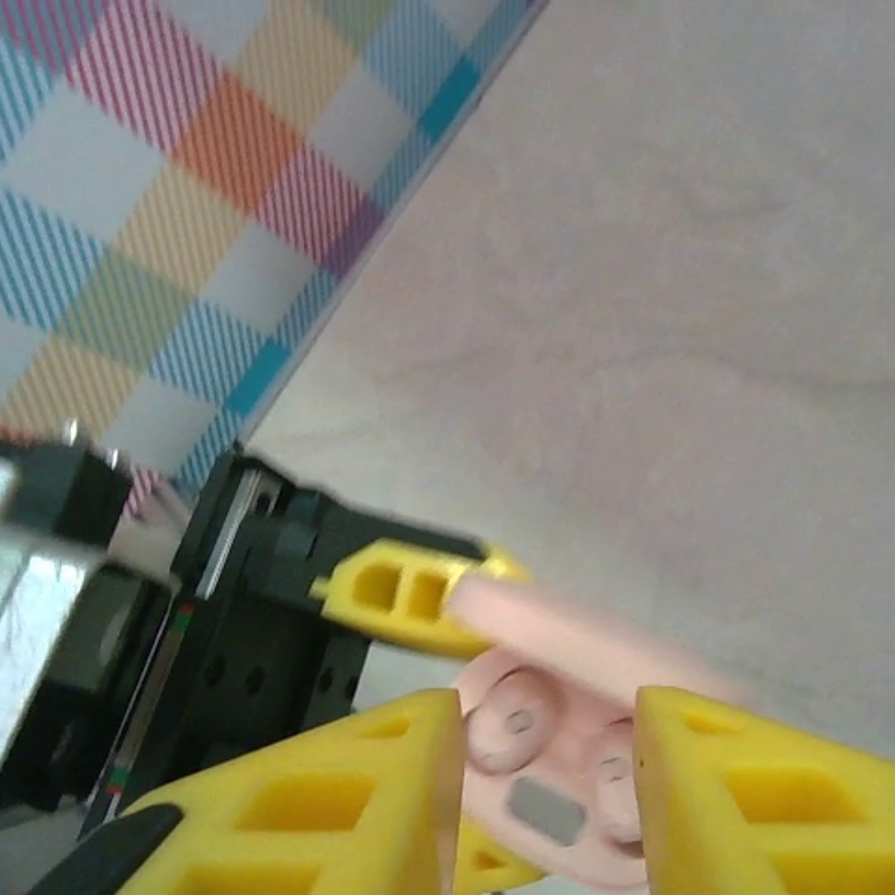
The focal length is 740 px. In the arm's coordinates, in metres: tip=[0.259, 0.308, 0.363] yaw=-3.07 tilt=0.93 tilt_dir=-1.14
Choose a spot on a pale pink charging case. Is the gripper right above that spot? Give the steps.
Pale pink charging case: pixel (599, 662)
Where the gripper would land: (832, 743)
Error right in the image ≈ -0.002 m
Error up in the image ≈ 0.010 m
Image right, in the arm's axes = (cos(yaw), sin(yaw)) = (cos(-3.07), sin(-3.07)) = (-0.997, -0.072)
Image up, in the arm's axes = (-sin(yaw), cos(yaw)) = (0.072, -0.997)
Move = error right * image right + error up * image up = -0.002 * (-0.997, -0.072) + 0.010 * (0.072, -0.997) = (0.003, -0.010) m
New position = tip + move = (0.259, 0.308) + (0.003, -0.010) = (0.262, 0.298) m
Distance to move = sqrt(0.003^2 + (-0.010)^2) = 0.010 m
Lined up (within 0.02 m)? 0.010 < 0.02, so yes
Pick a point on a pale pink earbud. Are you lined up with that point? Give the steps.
Pale pink earbud: pixel (614, 800)
Where the gripper would land: (832, 743)
Error right in the image ≈ -0.012 m
Error up in the image ≈ -0.011 m
Image right, in the arm's axes = (cos(yaw), sin(yaw)) = (cos(-3.07), sin(-3.07)) = (-0.997, -0.072)
Image up, in the arm's axes = (-sin(yaw), cos(yaw)) = (0.072, -0.997)
Move = error right * image right + error up * image up = -0.012 * (-0.997, -0.072) + (-0.011) * (0.072, -0.997) = (0.011, 0.012) m
New position = tip + move = (0.259, 0.308) + (0.011, 0.012) = (0.270, 0.320) m
Distance to move = sqrt(0.011^2 + 0.012^2) = 0.016 m
Lined up (within 0.02 m)? 0.016 < 0.02, so yes
